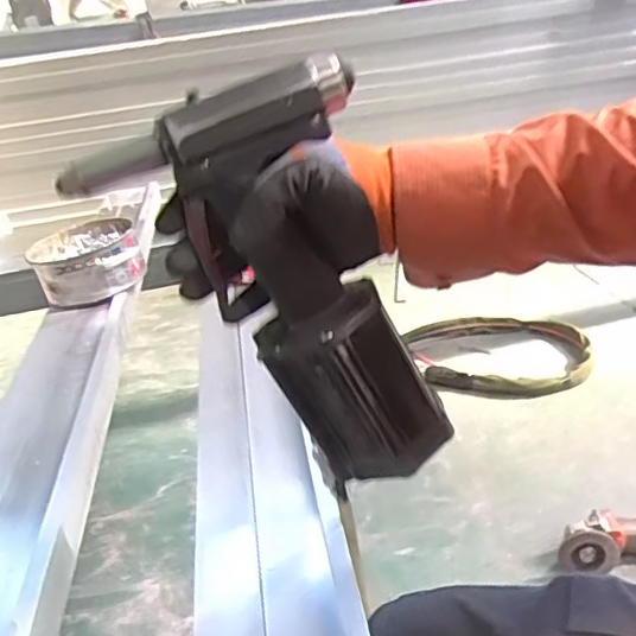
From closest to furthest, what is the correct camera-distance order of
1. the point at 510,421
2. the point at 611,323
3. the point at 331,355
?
the point at 331,355 < the point at 510,421 < the point at 611,323

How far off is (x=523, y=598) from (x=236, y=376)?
1.332 ft

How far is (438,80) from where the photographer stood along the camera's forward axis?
8.038 feet

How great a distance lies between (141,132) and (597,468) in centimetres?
213.0

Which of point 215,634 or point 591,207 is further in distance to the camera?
point 215,634

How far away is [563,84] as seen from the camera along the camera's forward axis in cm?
264.6

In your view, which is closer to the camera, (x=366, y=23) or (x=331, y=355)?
(x=331, y=355)

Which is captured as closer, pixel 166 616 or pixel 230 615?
pixel 230 615

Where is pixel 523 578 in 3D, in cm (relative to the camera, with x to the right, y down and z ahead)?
(37.6, 47.6, 121.5)

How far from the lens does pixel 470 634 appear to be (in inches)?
17.52

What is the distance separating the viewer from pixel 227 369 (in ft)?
2.527

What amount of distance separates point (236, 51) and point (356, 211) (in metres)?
2.287

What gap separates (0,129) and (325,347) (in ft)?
8.166

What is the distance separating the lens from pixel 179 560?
133.2 centimetres

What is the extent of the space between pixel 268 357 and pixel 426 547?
0.992 m

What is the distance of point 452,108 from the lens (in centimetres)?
243.9

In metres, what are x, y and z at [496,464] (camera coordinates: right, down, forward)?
(0.400, 0.329, 1.491)

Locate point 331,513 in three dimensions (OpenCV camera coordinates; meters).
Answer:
(0.011, 0.158, 0.538)

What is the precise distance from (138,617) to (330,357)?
101.6 cm

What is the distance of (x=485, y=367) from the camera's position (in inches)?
72.39

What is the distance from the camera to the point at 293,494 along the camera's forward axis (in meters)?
0.678

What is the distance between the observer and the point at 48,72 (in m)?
2.493

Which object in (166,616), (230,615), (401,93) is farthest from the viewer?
(401,93)
